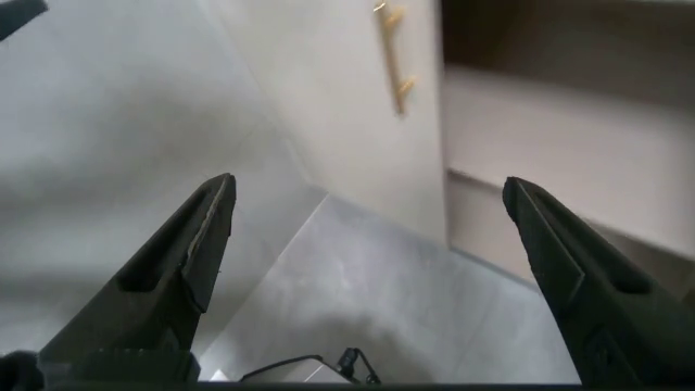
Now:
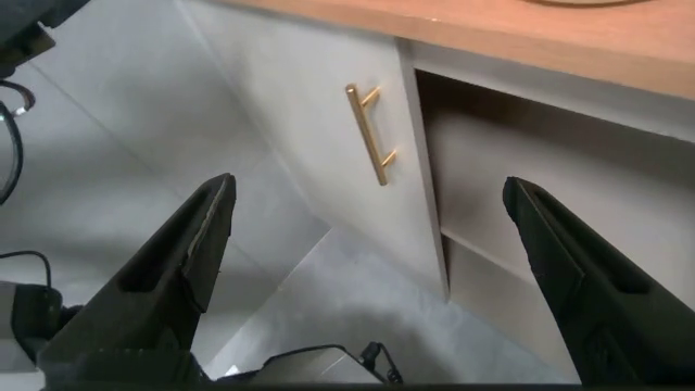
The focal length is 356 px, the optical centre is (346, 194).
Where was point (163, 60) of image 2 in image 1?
[163, 14]
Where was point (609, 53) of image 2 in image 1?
out of view
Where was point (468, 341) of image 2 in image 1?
[469, 285]
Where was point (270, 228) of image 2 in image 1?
[270, 196]
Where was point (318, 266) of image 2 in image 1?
[316, 233]
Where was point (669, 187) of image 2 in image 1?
[645, 108]
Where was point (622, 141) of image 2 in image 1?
[601, 74]
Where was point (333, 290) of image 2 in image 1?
[334, 256]
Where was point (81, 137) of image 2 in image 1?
[86, 95]
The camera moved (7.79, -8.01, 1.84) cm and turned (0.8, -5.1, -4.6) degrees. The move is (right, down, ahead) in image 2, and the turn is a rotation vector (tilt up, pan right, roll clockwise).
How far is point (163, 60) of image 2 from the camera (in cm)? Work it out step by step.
Match in image 1: (163, 14)
Lens distortion: small
Without the rotation = (163, 14) rotated by (-0.8, 5.1, 4.6) degrees = (216, 15)
Disparity in x = 216 - 163 = 53 px
Pixels from centre = 216 - 346 = -130 px
Depth = (focal length * move right - pixels from centre * move ahead) / disparity = (356 * 7.79 - (-130) * 1.84) / 53 = (2773.24 - (-239.2)) / 53 = 3012.44 / 53 = 56.8 cm
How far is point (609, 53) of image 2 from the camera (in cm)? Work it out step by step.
Match in image 1: out of view, so can't triangulate
Depth ≈ 18.0 cm
